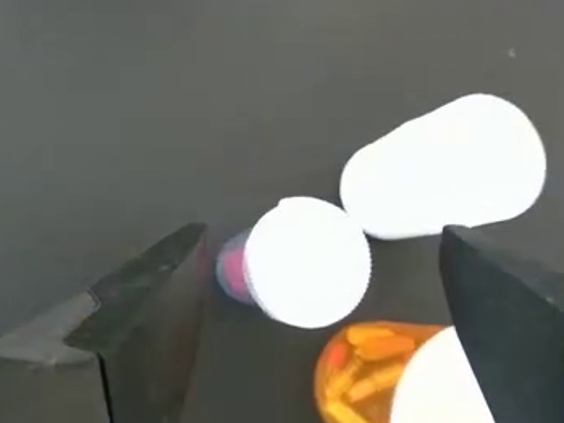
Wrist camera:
[INFO] gripper move toward the pink bottle @ (304, 260) (centimeters): 0.5 to the left, 0.3 down, 0.1 back
